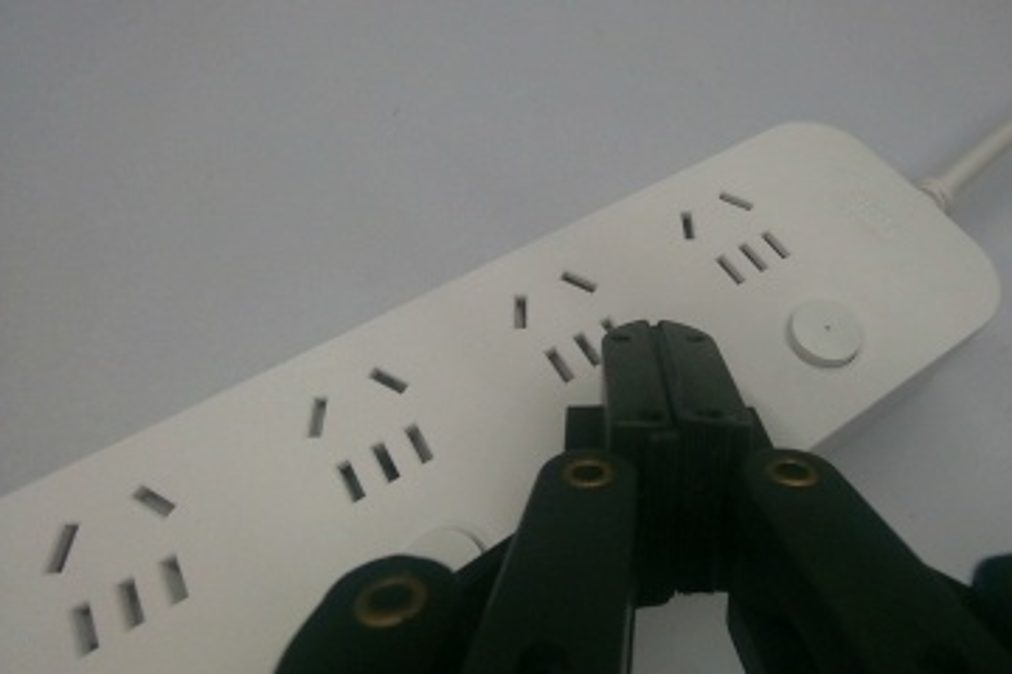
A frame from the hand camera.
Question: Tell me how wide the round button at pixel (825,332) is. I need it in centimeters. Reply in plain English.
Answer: The estimated width of the round button at pixel (825,332) is 1.5 cm.

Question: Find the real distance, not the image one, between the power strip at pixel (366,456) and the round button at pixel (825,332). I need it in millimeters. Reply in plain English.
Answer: Between the power strip at pixel (366,456) and the round button at pixel (825,332), the distance is 88 mm.

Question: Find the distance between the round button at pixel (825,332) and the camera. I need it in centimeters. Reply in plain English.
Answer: The round button at pixel (825,332) lies at roughly 11.9 cm from the camera.

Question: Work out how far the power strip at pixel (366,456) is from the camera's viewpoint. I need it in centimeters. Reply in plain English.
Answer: The distance from the camera to the power strip at pixel (366,456) is 10.6 cm.

